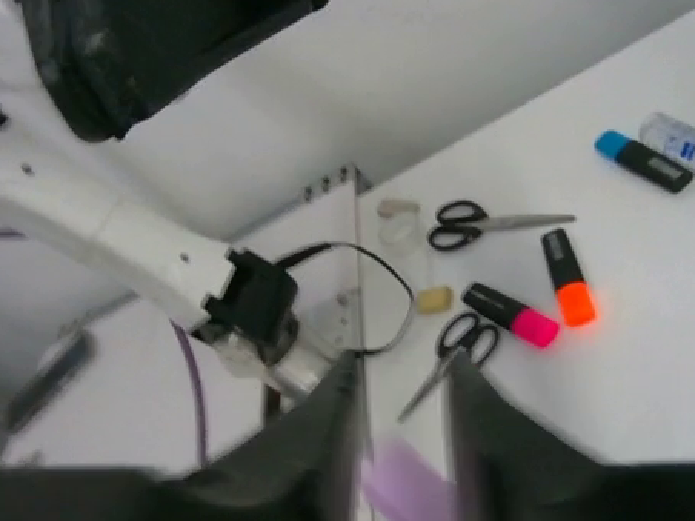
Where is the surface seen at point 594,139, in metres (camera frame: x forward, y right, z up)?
(0.588, 0.248, 0.123)

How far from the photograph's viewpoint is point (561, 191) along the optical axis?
57.1 centimetres

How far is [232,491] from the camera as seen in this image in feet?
0.224

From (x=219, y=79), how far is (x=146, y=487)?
0.783 m

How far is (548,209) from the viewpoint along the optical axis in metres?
0.568

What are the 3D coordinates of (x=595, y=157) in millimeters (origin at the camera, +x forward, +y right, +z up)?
(571, 243, 101)

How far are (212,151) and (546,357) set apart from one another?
55.3cm

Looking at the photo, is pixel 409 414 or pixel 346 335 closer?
pixel 409 414

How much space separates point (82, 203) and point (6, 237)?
567mm

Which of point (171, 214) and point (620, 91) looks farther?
point (171, 214)

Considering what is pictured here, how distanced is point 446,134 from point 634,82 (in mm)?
272

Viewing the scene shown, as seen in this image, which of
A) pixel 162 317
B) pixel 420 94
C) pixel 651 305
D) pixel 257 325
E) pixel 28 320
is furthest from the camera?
pixel 28 320

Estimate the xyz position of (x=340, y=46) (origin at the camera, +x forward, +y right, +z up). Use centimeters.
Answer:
(74.5, -0.7, 26.1)

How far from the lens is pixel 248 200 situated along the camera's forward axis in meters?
0.902

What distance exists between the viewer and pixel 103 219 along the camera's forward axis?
0.461 m

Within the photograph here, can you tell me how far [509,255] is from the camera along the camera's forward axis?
0.560m

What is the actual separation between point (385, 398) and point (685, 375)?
10.01 inches

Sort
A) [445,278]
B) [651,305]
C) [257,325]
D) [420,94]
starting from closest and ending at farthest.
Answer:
[651,305] < [257,325] < [445,278] < [420,94]

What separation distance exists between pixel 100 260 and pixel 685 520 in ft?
1.582

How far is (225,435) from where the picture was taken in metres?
0.644

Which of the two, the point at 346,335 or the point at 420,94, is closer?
the point at 346,335

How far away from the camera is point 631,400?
16.05 inches

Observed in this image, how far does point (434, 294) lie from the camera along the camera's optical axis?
0.575 metres
